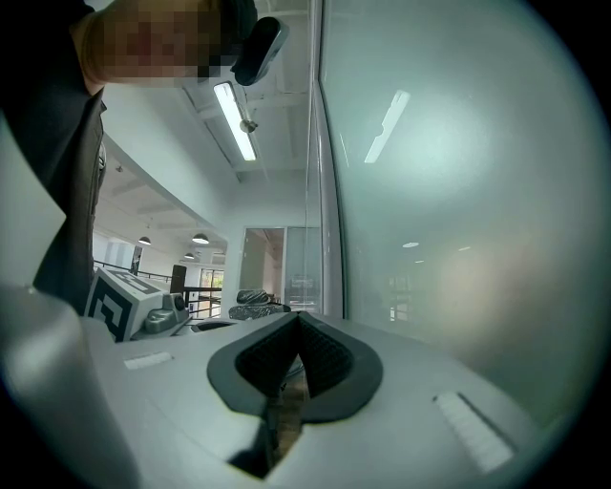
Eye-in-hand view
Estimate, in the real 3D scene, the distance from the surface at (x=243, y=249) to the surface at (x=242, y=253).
It's about 0.10 m.
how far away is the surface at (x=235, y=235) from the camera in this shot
Close to 3.31 m.
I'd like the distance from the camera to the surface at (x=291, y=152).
2.91 m or so.
